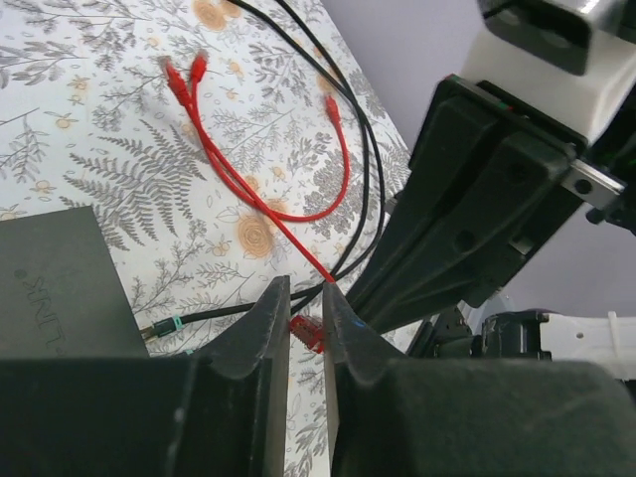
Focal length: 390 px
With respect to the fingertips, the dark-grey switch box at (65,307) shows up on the left side of the frame.
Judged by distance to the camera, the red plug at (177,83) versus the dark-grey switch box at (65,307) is farther.
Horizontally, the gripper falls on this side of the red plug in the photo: right
